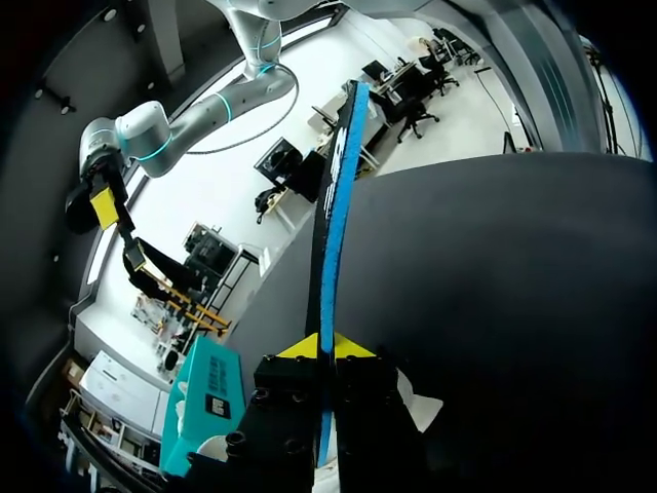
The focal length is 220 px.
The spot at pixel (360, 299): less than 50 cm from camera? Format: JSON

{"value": true}

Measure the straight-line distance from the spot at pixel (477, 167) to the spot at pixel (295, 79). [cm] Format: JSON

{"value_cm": 55.4}

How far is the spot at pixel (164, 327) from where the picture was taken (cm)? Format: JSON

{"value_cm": 246.7}

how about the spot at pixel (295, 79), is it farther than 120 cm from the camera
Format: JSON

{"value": false}

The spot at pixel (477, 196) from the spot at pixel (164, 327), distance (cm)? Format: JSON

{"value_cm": 368.2}

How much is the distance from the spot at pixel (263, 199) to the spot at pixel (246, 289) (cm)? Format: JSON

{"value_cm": 130.2}

